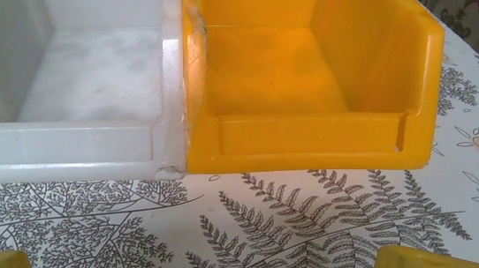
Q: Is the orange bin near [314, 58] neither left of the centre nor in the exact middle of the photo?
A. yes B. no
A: A
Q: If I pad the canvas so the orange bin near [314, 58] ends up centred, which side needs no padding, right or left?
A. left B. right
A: A
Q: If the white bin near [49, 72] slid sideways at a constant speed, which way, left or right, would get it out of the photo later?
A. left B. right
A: B
